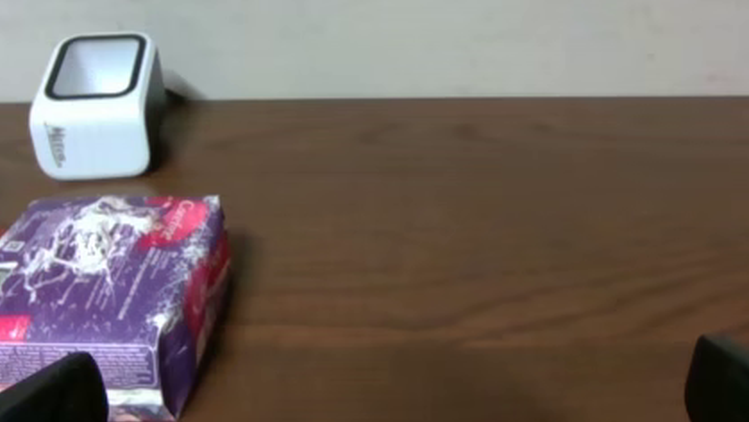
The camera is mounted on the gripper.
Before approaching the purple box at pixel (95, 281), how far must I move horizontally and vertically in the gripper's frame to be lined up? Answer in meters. left: 0.138, down: 0.085
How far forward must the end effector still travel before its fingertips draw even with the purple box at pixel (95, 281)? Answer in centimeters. 16.0
